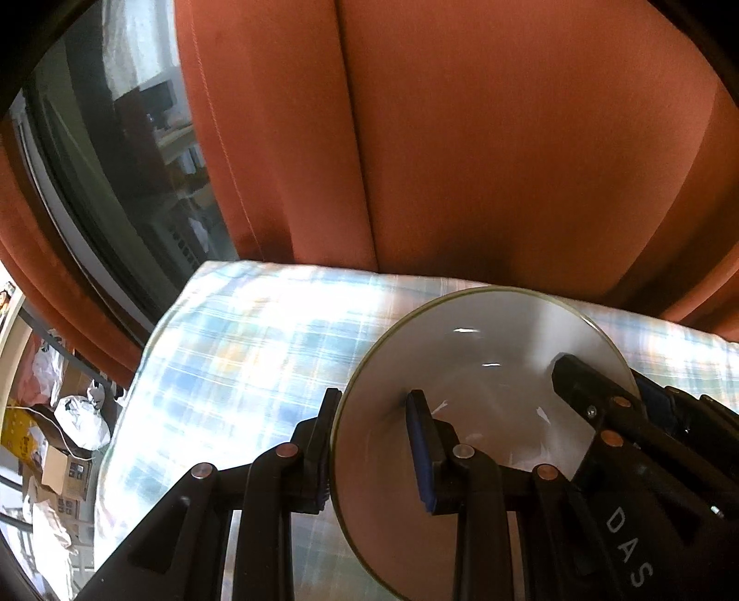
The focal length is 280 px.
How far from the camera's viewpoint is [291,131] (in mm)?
192

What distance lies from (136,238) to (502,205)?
3.787 feet

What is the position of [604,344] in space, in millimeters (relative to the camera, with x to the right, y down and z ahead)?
(96, 9, 89)

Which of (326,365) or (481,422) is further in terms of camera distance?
(326,365)

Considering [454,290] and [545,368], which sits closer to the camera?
[545,368]

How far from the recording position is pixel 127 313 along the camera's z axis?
0.748 metres

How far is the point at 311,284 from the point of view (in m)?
0.310

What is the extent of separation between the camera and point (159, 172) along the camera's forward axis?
0.628 m

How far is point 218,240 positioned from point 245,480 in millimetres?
1615

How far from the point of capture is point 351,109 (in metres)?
0.166

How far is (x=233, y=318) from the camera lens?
0.954 ft

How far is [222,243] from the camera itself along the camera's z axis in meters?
1.400

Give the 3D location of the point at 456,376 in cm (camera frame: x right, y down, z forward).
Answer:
(3.9, 2.5, 12.6)

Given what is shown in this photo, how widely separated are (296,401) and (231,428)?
6.8 cm

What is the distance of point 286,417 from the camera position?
23.1 cm

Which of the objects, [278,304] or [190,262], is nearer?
[278,304]

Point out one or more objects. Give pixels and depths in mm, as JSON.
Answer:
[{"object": "round white ceramic bowl", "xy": [485, 365], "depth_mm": 124}]

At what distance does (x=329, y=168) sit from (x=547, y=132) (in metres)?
0.185
